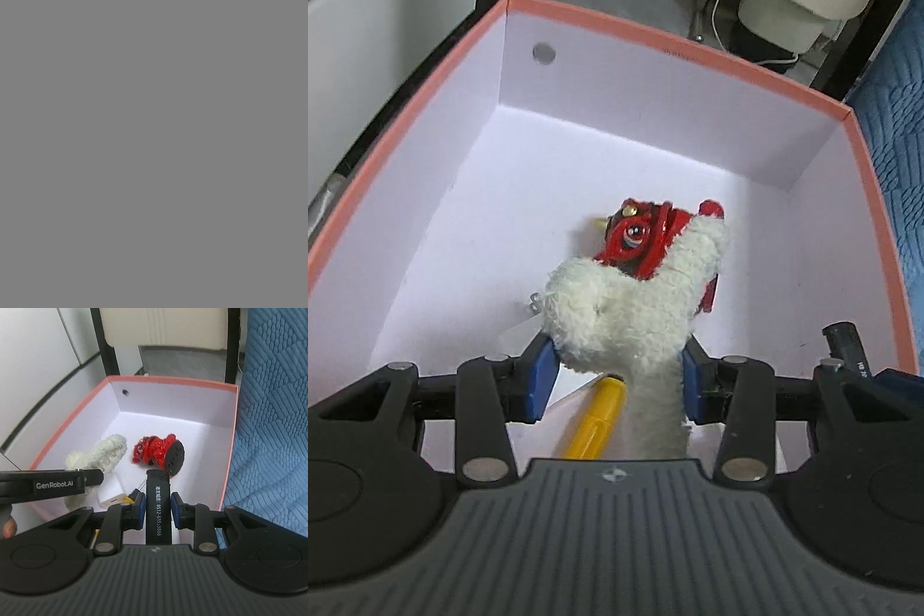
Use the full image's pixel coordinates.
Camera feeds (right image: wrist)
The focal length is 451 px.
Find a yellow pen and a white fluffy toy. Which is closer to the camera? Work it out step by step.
Yellow pen: at (595, 420), depth: about 25.1 cm
White fluffy toy: at (636, 303), depth: about 15.2 cm
Comparison: 15.2 < 25.1
Closer: white fluffy toy
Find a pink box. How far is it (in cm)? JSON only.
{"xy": [395, 127], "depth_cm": 21.1}
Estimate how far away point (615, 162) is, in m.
0.393
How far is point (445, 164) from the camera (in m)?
0.302
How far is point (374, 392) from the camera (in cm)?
8.7
